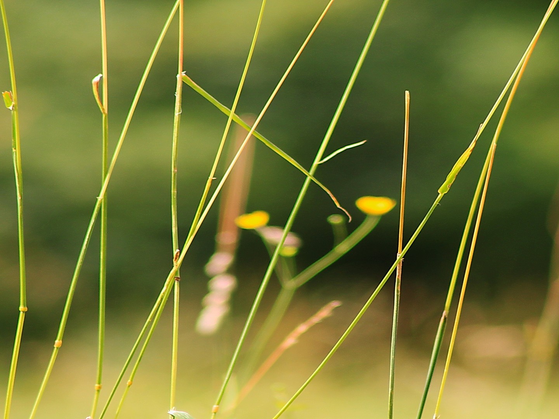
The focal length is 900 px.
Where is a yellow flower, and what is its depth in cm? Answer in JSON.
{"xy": [375, 205], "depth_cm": 49.8}
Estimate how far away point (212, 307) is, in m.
0.584
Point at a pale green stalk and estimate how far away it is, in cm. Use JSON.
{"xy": [299, 283], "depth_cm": 55.9}
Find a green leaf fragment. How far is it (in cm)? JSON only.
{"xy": [261, 138], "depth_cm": 38.8}
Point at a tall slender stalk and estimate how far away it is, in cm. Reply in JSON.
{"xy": [481, 212], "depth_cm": 40.4}
